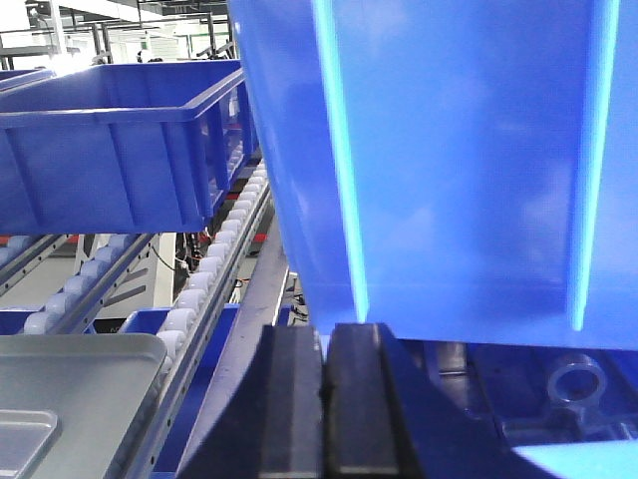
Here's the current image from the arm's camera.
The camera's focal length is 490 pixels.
Is the large blue bin at <449, 150> less than 7 cm from the camera? True or false?
False.
Is point <154, 215> less than 30 cm from the camera? True or false?
False.
Is point <479, 197> less than 27 cm from the camera? True or false?
True.
